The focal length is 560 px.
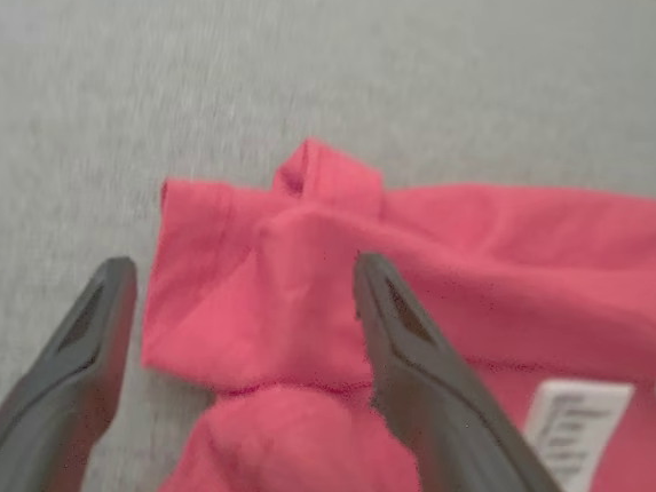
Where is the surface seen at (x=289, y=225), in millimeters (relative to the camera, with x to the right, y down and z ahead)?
(-9, -4, 122)

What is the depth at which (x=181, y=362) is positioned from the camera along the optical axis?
0.384 ft

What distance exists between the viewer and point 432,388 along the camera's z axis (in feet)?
0.26

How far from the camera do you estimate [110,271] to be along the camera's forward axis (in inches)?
3.68

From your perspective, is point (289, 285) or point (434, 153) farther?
point (434, 153)

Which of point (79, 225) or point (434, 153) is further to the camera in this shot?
point (434, 153)

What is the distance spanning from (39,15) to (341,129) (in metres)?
0.12

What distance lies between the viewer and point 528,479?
67 millimetres

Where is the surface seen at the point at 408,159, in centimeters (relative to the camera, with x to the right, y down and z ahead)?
(2.6, -2.9, 19.2)

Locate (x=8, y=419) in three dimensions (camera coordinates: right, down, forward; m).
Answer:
(-0.040, 0.022, 0.066)

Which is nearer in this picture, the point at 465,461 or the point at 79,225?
the point at 465,461

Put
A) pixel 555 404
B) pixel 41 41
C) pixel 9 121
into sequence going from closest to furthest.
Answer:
pixel 555 404, pixel 9 121, pixel 41 41

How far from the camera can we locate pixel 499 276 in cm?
13.2

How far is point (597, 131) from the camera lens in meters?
0.23

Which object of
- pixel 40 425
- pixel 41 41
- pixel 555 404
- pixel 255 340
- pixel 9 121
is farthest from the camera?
pixel 41 41

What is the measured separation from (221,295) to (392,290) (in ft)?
0.15

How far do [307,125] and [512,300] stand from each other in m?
0.09

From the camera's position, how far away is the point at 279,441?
0.348 feet

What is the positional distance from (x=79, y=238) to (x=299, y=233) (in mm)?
60

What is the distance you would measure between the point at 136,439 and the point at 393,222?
0.270ft

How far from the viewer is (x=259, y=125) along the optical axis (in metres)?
0.18

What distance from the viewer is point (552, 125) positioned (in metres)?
0.23

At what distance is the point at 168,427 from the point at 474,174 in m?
0.13
